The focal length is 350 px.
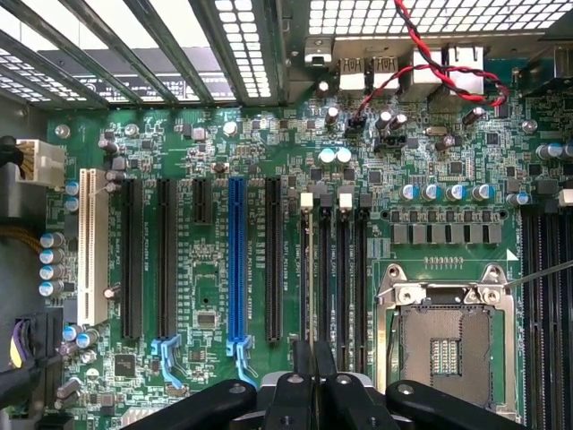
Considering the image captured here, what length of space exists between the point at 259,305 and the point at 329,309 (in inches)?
1.59

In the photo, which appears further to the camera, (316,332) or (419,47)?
(316,332)

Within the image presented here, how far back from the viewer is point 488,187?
192mm

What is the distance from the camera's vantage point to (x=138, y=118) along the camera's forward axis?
0.683 feet

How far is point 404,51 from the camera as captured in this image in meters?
0.181

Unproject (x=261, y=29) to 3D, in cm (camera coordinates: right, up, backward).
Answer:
(-0.9, 6.9, -12.7)

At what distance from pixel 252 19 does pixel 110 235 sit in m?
0.147

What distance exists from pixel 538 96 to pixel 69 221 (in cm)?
28.1

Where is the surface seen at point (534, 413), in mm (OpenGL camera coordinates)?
(137, -108, -193)

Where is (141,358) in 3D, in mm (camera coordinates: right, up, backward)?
(-84, -81, -204)

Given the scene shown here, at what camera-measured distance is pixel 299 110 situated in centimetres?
20.6

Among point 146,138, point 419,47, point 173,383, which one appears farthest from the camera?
point 146,138

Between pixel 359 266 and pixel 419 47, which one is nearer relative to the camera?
pixel 419 47

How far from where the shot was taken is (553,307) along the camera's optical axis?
0.194 m

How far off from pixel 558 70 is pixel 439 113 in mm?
57

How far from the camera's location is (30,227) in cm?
20.1

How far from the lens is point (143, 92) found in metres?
0.208

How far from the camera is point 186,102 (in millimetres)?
205

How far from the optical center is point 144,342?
8.03 inches

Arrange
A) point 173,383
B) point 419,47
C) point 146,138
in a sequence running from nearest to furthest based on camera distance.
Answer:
1. point 419,47
2. point 173,383
3. point 146,138

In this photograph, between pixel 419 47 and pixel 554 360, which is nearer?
pixel 419 47

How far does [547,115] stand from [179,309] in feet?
0.785

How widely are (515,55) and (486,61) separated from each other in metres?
0.013
